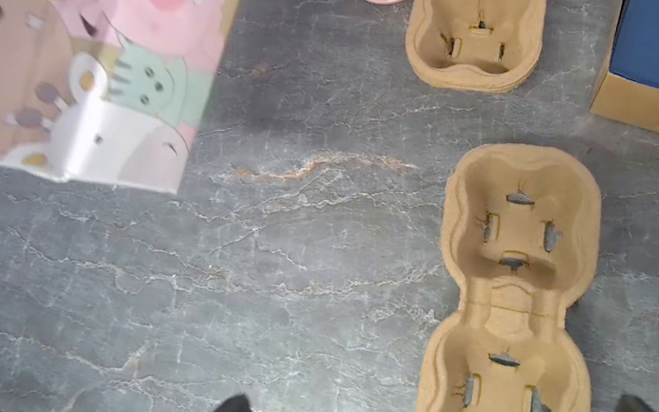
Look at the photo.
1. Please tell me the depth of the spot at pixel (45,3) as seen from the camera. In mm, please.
That's 198 mm.
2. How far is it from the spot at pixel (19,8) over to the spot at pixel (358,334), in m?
Estimated: 0.263 m.
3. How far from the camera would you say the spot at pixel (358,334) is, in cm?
34.1 cm or so.
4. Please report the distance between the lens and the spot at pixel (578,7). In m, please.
Maybe 0.329 m.
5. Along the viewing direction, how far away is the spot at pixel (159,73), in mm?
Roughly 225 mm from the viewpoint.
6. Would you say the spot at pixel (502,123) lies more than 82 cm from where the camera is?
No.
